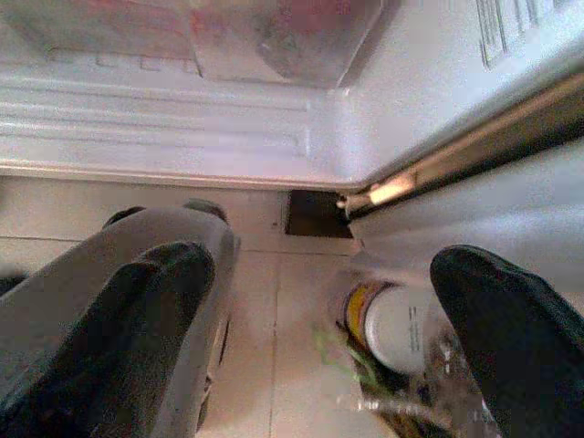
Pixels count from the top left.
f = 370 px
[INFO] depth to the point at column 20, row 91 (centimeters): 43.9
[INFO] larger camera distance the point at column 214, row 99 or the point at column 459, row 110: point at column 214, row 99
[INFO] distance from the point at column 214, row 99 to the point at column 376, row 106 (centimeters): 19.8
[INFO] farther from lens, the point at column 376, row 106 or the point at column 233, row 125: point at column 233, row 125
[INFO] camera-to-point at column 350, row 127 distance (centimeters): 44.2
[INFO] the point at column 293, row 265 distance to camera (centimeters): 54.9
